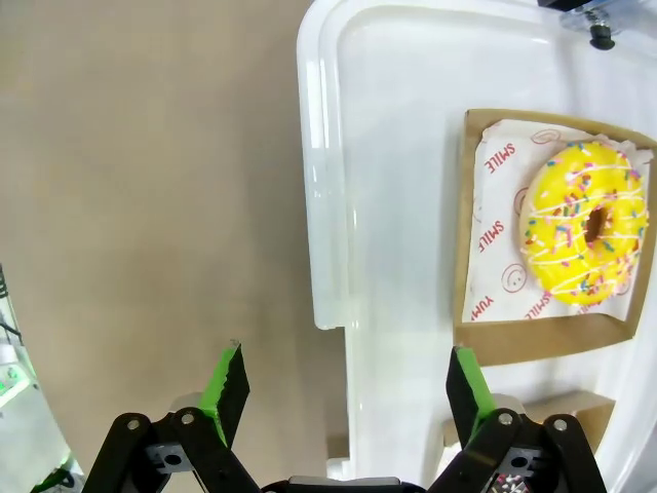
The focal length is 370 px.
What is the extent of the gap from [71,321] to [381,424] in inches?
8.84

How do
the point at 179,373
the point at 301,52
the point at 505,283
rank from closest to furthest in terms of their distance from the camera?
the point at 301,52 < the point at 505,283 < the point at 179,373

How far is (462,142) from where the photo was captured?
17.5cm

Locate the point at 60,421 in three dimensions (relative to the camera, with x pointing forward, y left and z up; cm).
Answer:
(23.9, 23.4, -14.4)

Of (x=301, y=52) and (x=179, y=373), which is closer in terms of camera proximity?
(x=301, y=52)

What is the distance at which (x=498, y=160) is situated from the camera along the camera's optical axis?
7.31 inches

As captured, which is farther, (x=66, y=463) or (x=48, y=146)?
(x=66, y=463)

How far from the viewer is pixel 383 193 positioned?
0.19 metres

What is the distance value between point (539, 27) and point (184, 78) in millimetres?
200

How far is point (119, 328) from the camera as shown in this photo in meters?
0.22

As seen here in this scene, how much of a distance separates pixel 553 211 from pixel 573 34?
11.1cm

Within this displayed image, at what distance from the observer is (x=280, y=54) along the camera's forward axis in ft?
0.58

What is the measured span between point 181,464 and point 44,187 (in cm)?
20.3

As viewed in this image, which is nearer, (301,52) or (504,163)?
(301,52)

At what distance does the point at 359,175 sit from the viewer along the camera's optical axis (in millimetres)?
186

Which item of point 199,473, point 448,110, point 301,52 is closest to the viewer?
point 199,473

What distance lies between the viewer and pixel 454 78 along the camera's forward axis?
173 millimetres

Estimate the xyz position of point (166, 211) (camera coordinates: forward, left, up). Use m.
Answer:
(0.198, 0.093, 0.025)

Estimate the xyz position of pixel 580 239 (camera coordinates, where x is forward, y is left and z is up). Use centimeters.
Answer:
(16.7, -13.3, 0.8)

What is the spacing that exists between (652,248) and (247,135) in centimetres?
25.7

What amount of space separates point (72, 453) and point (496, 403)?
350mm

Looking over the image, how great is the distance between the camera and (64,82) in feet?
0.57

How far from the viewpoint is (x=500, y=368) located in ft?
0.72
